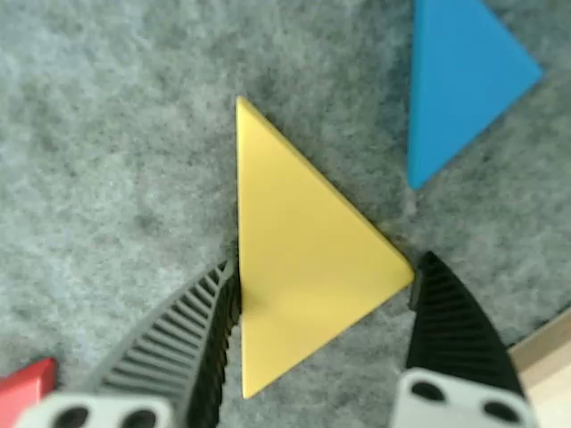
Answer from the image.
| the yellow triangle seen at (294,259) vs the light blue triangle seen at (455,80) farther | The yellow triangle. |
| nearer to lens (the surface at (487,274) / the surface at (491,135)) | The surface at (491,135). |
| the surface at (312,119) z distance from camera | 0.09 m. |
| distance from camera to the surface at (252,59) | 0.09 m. |
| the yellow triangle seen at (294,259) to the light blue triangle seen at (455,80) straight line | 0.06 m. |
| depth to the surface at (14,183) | 0.10 m. |
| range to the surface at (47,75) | 0.09 m. |
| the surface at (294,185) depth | 0.10 m. |
